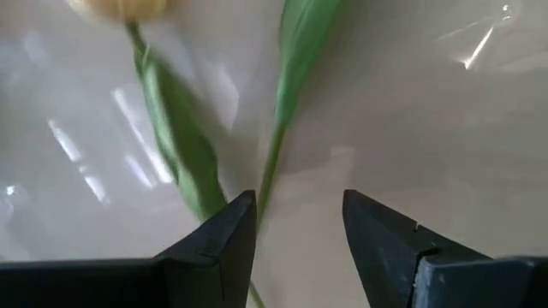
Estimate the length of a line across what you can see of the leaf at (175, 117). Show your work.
Real span ≈ 1.8 cm
Edges: (153, 126), (194, 111)
Span in pixels = sqrt((194 - 153)^2 + (126 - 111)^2) = 44 px
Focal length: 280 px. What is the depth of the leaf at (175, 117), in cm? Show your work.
Depth = focal length * real span / span in pixels = 280 * 1.8 / 44 = 11.5 cm
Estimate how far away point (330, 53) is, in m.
0.095
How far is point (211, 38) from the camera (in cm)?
11.0
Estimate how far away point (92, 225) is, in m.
0.186
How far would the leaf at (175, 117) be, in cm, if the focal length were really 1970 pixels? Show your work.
Depth = focal length * real span / span in pixels = 1970 * 1.8 / 44 = 80.6 cm
